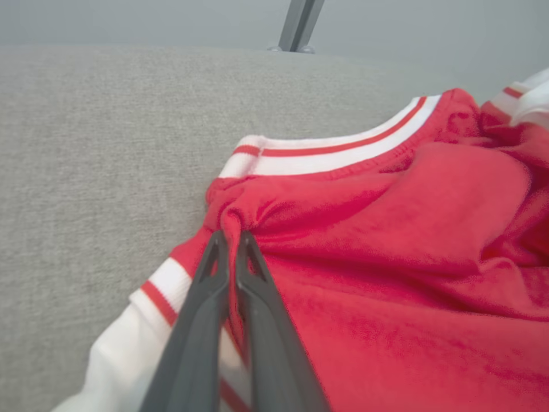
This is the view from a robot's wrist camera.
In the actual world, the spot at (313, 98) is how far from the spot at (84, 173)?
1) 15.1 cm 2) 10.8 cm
1

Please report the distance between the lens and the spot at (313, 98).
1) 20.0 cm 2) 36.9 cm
1

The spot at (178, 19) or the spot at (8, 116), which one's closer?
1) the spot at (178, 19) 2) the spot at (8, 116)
2

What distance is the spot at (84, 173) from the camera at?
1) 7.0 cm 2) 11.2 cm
2

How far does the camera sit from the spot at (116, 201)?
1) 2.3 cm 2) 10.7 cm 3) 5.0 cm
2

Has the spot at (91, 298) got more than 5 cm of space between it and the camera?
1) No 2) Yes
2

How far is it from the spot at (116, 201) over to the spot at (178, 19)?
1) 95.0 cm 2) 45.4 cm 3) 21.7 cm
2

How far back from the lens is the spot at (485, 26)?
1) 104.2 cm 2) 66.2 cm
2

